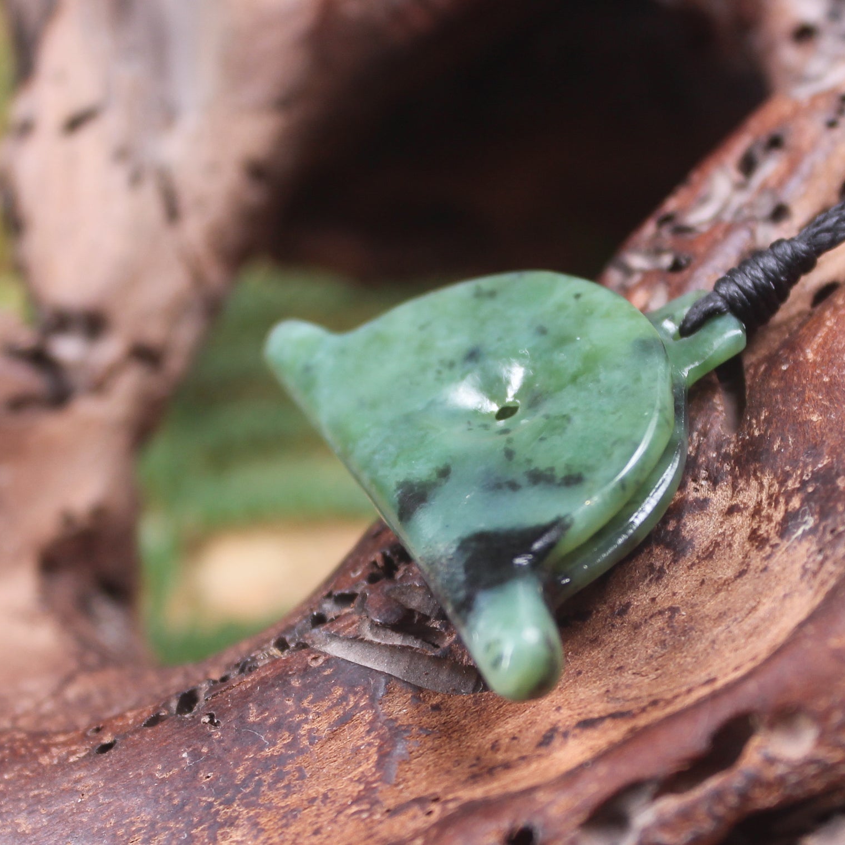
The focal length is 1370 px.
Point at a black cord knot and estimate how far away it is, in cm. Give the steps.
Position in the image: (754, 286)
Edges: (680, 333), (813, 248)
Size in the image = √((813 − 680)² + (333 − 248)²) = 158 px
Real size ≈ 1.2 cm
Distance = focal length × real size ÷ size in the image = 1370 × 1.2 ÷ 158 = 10.4 cm
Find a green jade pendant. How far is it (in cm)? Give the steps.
Position in the image: (507, 441)
Edges: (284, 322), (655, 521)
Size in the image = √((655 − 284)² + (521 − 322)²) = 421 px
Real size ≈ 3.2 cm
Distance = focal length × real size ÷ size in the image = 1370 × 3.2 ÷ 421 = 10.4 cm
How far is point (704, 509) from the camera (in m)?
0.105
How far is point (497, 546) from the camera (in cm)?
9.6
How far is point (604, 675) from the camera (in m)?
0.100
